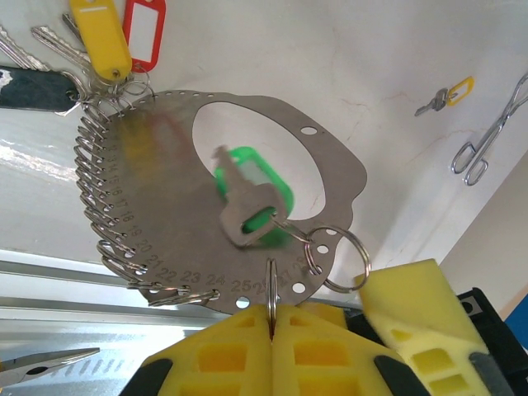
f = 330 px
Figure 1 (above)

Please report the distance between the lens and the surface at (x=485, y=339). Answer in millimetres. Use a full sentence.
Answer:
Looking through the camera, the surface at (x=485, y=339) is about 143mm away.
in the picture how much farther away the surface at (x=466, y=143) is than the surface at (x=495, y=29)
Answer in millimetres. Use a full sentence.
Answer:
The surface at (x=466, y=143) sits deeper in the scene than the surface at (x=495, y=29), by 92mm.
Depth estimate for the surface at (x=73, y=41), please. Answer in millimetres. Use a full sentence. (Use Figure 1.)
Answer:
The z-distance from the camera to the surface at (x=73, y=41) is 177mm.
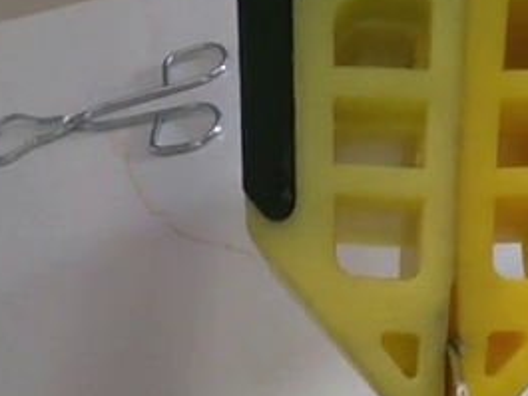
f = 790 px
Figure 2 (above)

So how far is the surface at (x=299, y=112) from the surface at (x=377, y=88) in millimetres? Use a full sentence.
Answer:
The surface at (x=377, y=88) lies at a distance from the surface at (x=299, y=112) of about 9mm.
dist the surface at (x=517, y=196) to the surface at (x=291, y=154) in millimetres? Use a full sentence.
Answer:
The segment joining the surface at (x=517, y=196) and the surface at (x=291, y=154) has a length of 26mm.
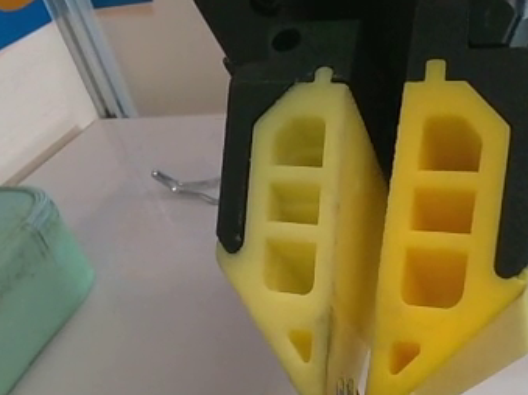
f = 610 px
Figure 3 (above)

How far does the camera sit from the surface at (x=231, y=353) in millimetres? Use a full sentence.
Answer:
Seen from the camera, the surface at (x=231, y=353) lies at a depth of 429mm.
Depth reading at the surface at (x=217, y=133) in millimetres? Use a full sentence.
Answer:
Relative to the camera, the surface at (x=217, y=133) sits at a depth of 752mm.
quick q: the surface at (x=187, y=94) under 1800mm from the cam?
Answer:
yes
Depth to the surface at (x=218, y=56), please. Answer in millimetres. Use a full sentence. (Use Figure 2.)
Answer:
From the lens, the surface at (x=218, y=56) is about 542mm away.
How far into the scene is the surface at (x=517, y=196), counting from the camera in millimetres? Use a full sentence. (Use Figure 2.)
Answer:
The camera sees the surface at (x=517, y=196) at a depth of 87mm.
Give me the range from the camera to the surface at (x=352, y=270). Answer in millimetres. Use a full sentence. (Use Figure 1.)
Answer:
By my estimate, the surface at (x=352, y=270) is 465mm from the camera.
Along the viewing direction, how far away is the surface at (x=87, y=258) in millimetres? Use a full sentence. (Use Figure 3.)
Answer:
The range from the camera to the surface at (x=87, y=258) is 587mm.
